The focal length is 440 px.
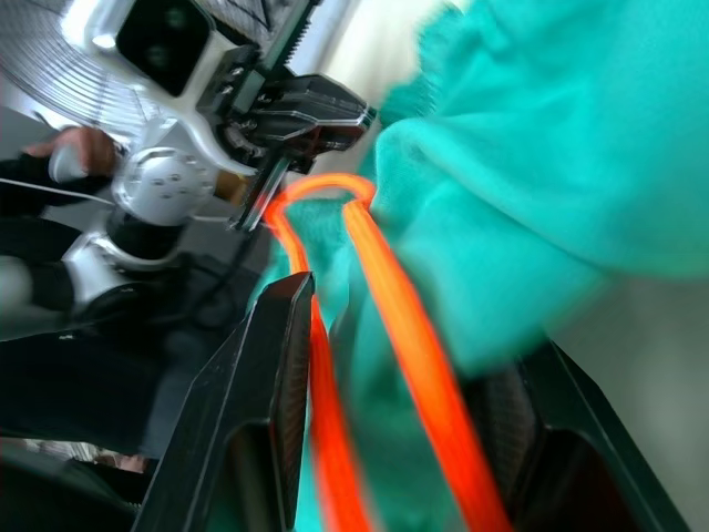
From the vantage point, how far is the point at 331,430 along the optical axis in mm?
75

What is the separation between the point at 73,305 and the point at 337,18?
380 mm

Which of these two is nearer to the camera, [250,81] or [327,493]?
[327,493]

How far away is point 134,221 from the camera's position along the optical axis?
0.305m

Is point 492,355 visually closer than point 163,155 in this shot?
Yes

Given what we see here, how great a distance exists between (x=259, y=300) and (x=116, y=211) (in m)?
0.279

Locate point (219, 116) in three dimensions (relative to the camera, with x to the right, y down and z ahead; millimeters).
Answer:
(-63, -68, 203)

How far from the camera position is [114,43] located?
172 millimetres

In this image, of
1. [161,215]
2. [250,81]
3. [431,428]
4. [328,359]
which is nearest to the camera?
[431,428]

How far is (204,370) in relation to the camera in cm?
6.7

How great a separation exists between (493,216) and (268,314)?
0.133ft

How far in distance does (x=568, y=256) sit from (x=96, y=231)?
1.152 ft

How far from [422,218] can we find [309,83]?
127 millimetres

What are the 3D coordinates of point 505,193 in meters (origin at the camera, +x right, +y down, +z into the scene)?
(0.023, -0.011, 0.067)

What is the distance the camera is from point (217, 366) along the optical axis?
0.067 metres

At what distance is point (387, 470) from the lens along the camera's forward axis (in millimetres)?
71

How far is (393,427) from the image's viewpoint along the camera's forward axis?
0.233 feet

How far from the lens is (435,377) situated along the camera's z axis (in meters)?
0.062

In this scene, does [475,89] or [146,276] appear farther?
[146,276]

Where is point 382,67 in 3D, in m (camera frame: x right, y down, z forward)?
(0.021, -0.146, 0.325)

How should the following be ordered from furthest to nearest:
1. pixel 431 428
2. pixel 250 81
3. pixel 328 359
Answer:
1. pixel 250 81
2. pixel 328 359
3. pixel 431 428

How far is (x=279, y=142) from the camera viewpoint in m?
0.200

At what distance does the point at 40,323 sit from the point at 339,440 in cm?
32.1
